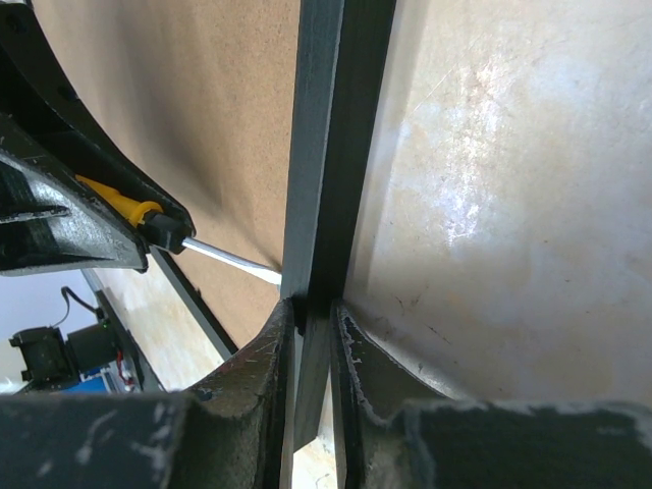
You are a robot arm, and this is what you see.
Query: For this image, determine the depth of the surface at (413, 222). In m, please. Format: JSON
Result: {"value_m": 0.112}
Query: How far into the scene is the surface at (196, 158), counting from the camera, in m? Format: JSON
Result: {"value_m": 0.204}
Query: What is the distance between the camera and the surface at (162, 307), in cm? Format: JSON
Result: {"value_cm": 38.5}
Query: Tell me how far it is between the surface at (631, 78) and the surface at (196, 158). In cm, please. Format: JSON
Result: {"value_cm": 17.5}
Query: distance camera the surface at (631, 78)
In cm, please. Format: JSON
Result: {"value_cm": 6.6}
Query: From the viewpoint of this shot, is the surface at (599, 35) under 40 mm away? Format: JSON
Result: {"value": false}
